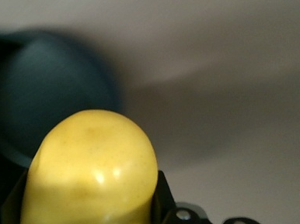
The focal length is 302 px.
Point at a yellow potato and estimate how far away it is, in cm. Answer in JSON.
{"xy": [89, 195], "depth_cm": 13.6}
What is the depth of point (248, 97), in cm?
27.4
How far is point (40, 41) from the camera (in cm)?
28.4
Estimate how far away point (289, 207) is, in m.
0.293
